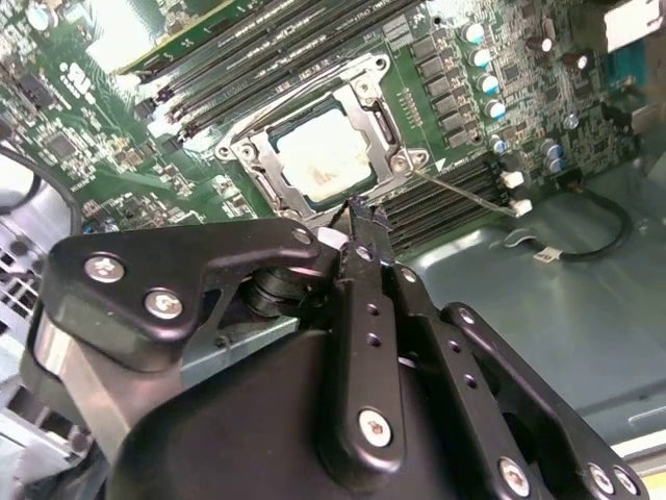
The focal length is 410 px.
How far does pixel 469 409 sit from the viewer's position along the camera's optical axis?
0.07 m

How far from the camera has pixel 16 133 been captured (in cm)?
21.3

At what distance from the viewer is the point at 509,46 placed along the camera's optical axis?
0.20 metres

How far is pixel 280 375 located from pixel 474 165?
197 millimetres

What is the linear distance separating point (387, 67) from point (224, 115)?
8.6 centimetres

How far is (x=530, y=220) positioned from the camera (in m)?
0.25

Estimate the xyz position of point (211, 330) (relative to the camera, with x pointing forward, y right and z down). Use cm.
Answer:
(9.5, -2.7, 1.9)

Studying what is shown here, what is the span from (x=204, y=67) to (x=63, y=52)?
2.60 inches

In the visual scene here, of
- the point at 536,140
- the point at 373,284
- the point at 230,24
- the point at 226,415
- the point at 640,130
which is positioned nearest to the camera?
the point at 226,415

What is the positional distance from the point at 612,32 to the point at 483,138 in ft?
0.23

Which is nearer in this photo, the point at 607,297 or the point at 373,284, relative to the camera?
the point at 373,284

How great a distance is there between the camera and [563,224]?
232 mm

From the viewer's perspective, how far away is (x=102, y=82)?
20.2 centimetres

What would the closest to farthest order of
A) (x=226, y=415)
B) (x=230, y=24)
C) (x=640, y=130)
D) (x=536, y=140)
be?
(x=226, y=415)
(x=230, y=24)
(x=640, y=130)
(x=536, y=140)

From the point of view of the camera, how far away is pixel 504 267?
235mm

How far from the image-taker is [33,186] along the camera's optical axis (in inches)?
9.20

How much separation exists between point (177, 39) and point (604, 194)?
0.759 feet

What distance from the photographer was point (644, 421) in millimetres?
142

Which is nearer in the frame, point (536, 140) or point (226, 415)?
point (226, 415)

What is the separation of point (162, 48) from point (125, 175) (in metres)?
0.09

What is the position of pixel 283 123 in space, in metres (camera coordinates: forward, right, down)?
(0.213, -0.024, -0.064)

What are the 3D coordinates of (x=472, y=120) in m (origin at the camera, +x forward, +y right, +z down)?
(0.222, 0.077, -0.069)

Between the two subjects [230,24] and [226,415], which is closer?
[226,415]
